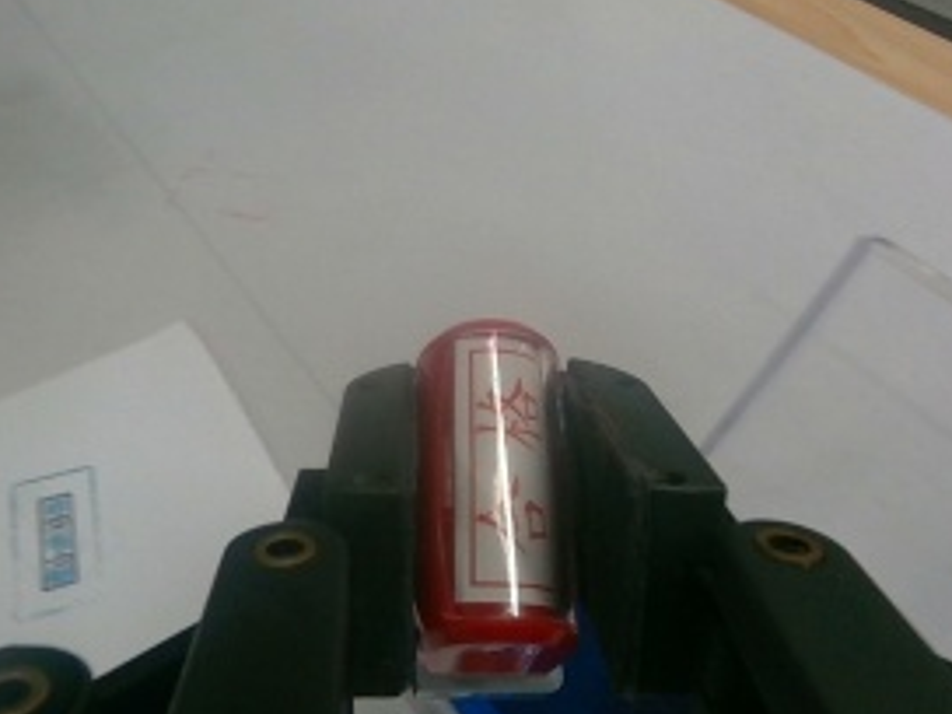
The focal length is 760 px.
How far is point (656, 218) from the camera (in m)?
0.30
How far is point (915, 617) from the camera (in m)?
0.20
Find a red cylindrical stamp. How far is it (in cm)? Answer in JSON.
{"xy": [491, 523], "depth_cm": 9.0}
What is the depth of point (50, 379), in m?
0.25
